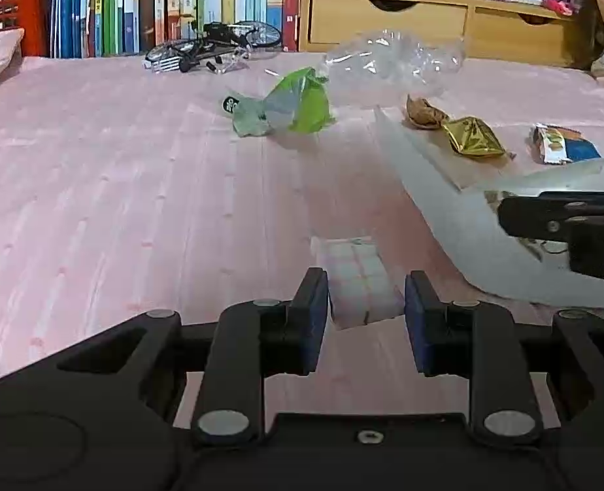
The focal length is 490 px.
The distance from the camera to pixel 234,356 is 3 in.
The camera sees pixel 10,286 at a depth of 9 in.
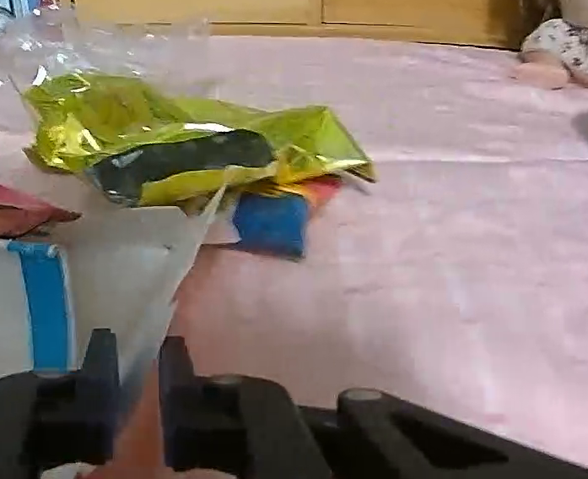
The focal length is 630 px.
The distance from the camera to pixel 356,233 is 11 in.
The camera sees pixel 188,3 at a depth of 22 in.
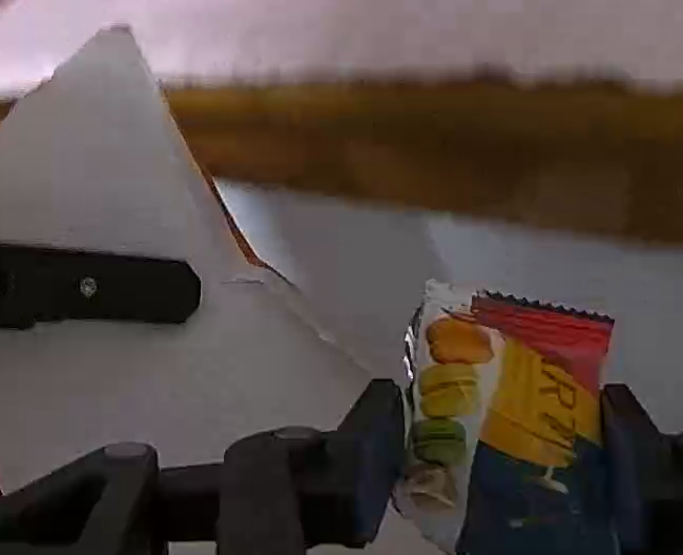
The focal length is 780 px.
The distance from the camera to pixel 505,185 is 9 in.
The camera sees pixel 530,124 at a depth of 8 in.
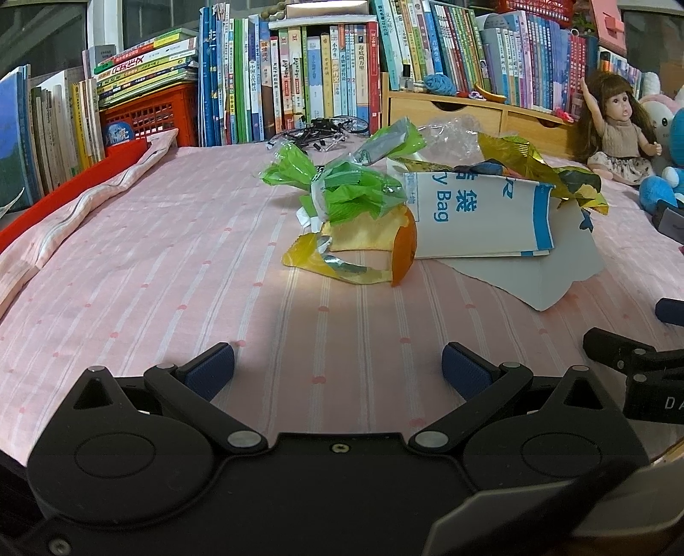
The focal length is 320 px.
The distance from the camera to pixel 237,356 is 6 in.
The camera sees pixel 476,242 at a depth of 8 in.
